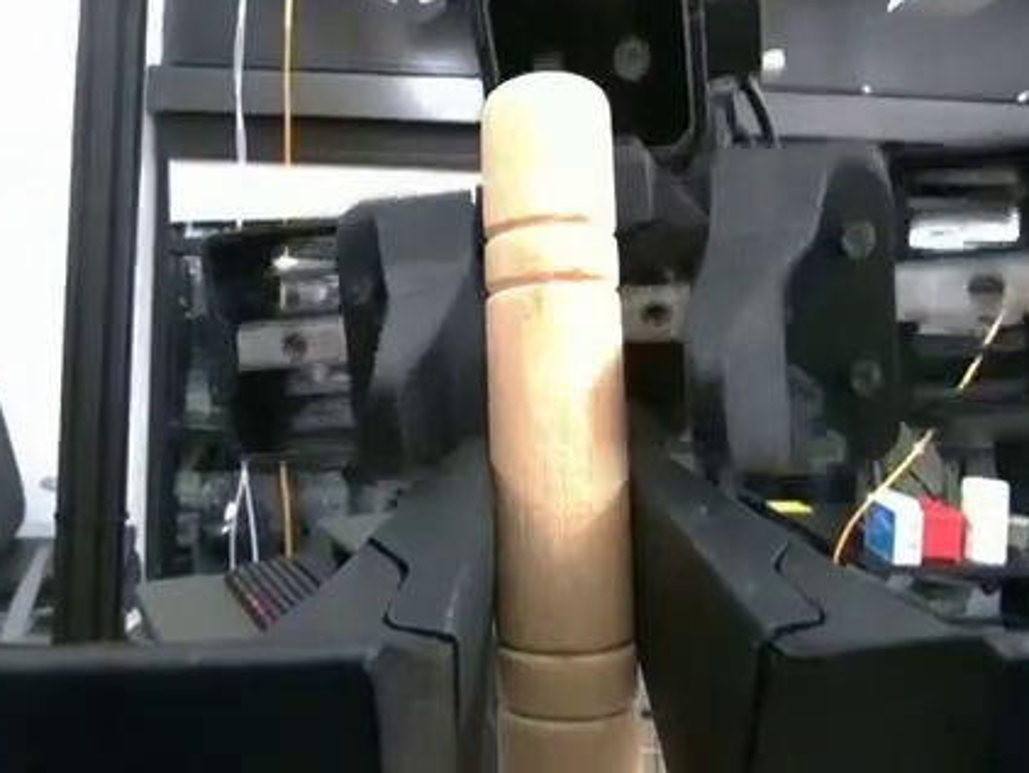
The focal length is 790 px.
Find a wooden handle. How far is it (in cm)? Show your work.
Location: (549, 176)
Opposite edges: (492, 426), (623, 420)
Span in the image = sqrt((623 - 492)**2 + (426 - 420)**2) = 131 px
Actual span ~ 1.6 cm
Depth = focal length * actual span / span in the image = 790 * 1.6 / 131 = 9.6 cm
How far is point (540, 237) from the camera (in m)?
0.10
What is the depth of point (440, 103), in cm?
353.2
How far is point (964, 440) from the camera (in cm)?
15.9
